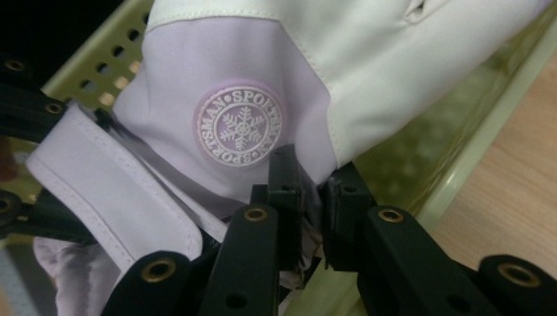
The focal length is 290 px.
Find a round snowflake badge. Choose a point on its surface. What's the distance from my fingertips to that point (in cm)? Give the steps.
Where the fingertips would meet: pixel (300, 179), depth ≈ 11.2 cm
Round snowflake badge: pixel (241, 125), depth ≈ 8.8 cm
Forward = object depth - fingertip depth = 8.8 - 11.2 = -2.4 cm
Right of the fingertips ≈ -2.0 cm
Down from the fingertips ≈ -1.8 cm
Total distance = √(forward² + right² + down²) = √((-2.4)² + (-2.0)² + (-1.8)²) = 3.6 cm
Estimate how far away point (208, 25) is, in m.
0.078
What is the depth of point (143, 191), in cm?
8.6
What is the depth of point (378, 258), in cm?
6.6
